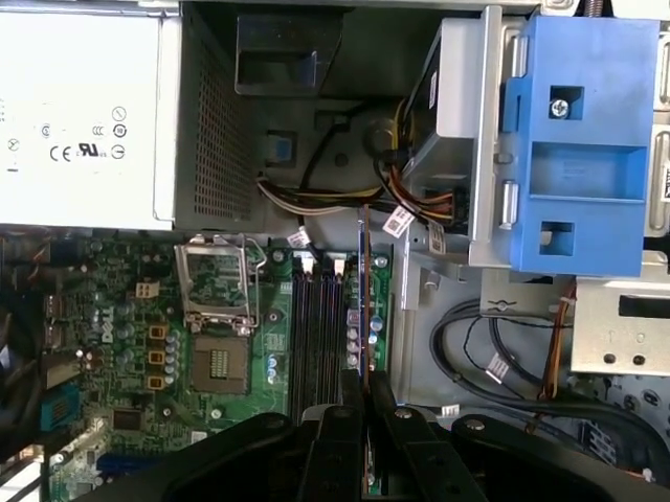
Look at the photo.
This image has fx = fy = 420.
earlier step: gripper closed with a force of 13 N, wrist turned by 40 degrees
1. Is the surface at (129, 276) nearer to the camera than the blue plastic drive bracket @ (586, 137), or the other way round?
Between the blue plastic drive bracket @ (586, 137) and the surface at (129, 276), the one closer to the camera is the blue plastic drive bracket @ (586, 137).
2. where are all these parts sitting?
they're inside an open metal computer case.
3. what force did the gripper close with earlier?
it closed with a force of 13 N.
4. camera to the green motherboard @ (127, 346) distance pls
The distance from the camera to the green motherboard @ (127, 346) is 29.8 cm.
5. distance the blue plastic drive bracket @ (586, 137) and the green motherboard @ (127, 346)
The actual distance between the blue plastic drive bracket @ (586, 137) and the green motherboard @ (127, 346) is close to 30.4 cm.
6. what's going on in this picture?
a black gripper is holding a thin, narrow part edge-on over the open inside of a desktop computer, with a green circuit board, cables and a blue plastic bracket in view.
7. More than 16 cm between the camera and the surface at (345, 180)?
Yes.
